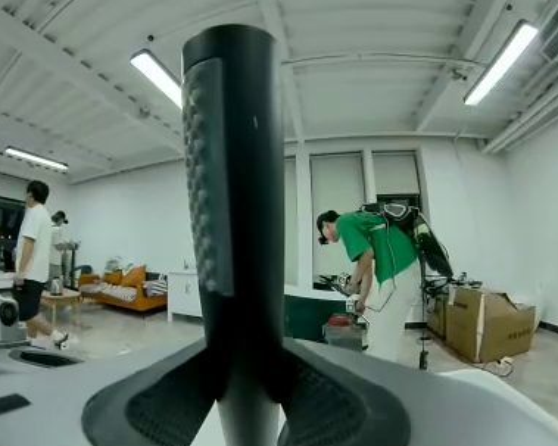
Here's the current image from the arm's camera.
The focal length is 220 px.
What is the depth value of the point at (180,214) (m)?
About 3.632 m from the camera.
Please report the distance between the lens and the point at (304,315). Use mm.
Roughly 2448 mm.
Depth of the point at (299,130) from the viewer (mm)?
Somewhere near 3033 mm.
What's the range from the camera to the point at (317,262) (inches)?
130.0 in from the camera.
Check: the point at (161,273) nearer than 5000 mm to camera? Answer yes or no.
yes
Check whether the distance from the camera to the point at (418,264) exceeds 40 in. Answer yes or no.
yes
